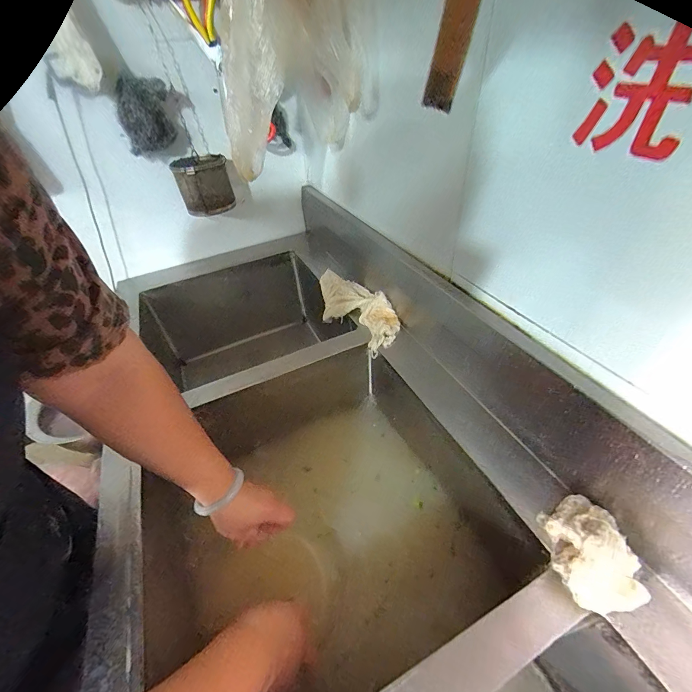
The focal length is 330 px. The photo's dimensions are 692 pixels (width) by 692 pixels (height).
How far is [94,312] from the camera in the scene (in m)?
0.301

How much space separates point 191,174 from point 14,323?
1.873ft

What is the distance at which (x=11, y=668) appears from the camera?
0.270 m

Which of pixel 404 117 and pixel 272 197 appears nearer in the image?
pixel 404 117

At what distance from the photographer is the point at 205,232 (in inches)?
34.64

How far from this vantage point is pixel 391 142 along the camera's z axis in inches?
22.83

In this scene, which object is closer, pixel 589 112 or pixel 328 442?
pixel 589 112

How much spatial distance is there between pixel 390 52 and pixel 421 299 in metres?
0.356

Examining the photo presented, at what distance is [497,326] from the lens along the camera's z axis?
0.443 m

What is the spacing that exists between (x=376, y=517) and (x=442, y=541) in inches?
4.33

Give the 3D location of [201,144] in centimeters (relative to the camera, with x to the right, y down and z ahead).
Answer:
(-32.9, -46.0, 75.6)

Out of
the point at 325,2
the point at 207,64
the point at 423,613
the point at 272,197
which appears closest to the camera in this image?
the point at 423,613

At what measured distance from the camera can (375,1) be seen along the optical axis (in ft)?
1.448

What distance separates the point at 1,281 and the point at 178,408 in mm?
223

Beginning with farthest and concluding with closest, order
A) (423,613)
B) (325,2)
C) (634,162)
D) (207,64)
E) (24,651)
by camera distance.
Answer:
1. (207,64)
2. (325,2)
3. (423,613)
4. (24,651)
5. (634,162)

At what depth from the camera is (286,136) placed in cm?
81.9

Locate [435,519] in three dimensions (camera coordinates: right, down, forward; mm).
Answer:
(136, 263, 502)

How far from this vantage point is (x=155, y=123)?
665mm

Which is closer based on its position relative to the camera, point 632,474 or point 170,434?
point 632,474

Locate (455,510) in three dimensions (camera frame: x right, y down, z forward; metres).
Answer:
(0.163, 0.247, 0.495)

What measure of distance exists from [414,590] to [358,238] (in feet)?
2.000

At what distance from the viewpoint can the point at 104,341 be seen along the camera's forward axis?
0.322m

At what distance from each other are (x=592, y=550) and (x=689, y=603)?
4.05 inches
